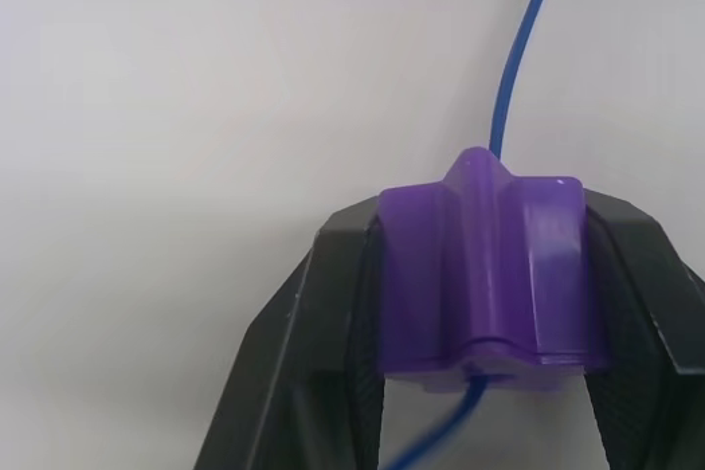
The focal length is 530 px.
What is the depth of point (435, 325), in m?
0.076
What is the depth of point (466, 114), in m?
0.120
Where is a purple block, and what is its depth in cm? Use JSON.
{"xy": [488, 289], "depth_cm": 6.9}
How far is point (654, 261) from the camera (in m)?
0.068
